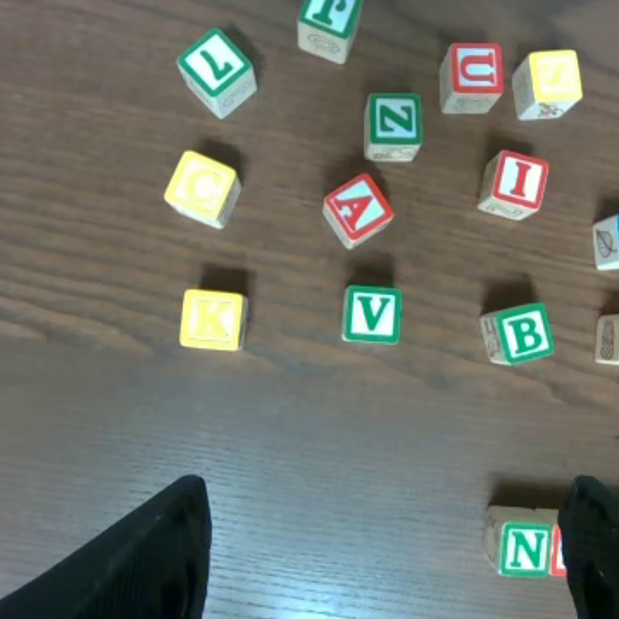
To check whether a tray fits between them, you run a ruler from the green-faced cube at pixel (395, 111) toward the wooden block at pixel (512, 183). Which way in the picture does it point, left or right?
right
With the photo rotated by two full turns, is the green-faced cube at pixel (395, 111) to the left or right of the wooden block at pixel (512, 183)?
left
